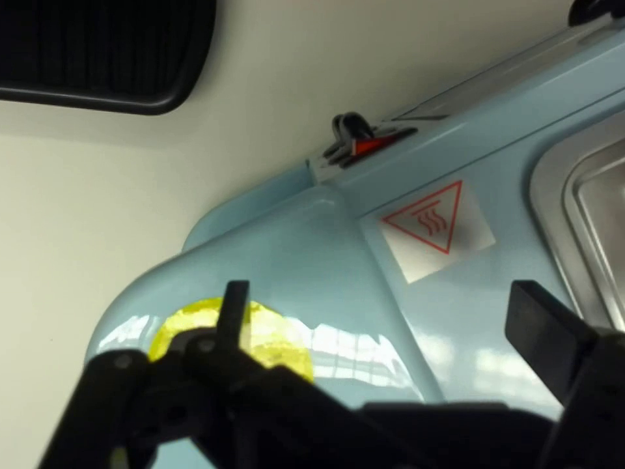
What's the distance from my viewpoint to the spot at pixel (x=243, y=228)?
around 173 mm
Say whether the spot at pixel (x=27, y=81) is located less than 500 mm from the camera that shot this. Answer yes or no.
yes
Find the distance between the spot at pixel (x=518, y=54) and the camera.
around 350 mm
